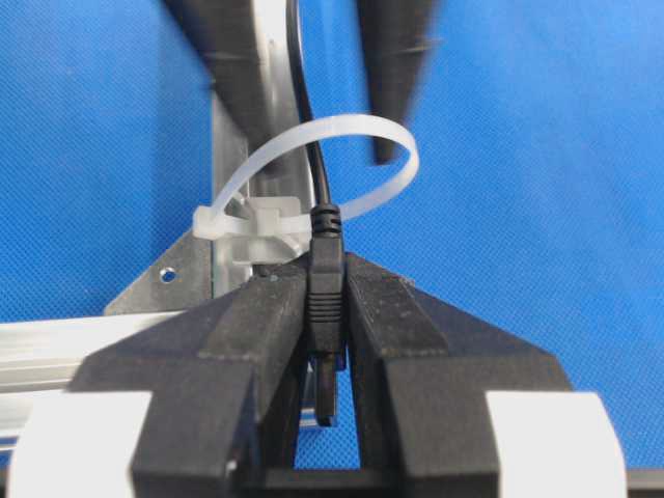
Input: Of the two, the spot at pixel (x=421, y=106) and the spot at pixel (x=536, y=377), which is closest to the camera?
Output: The spot at pixel (x=536, y=377).
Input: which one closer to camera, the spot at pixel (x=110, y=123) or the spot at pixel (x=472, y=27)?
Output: The spot at pixel (x=110, y=123).
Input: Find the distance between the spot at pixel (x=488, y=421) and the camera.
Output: Around 6.5cm.
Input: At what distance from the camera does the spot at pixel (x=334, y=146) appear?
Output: Around 22.5cm.
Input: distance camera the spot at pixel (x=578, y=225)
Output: Around 22.2cm.
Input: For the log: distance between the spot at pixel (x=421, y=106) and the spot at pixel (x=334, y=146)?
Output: Around 3.7cm.
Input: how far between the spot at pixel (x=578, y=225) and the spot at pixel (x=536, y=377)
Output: Around 16.6cm.
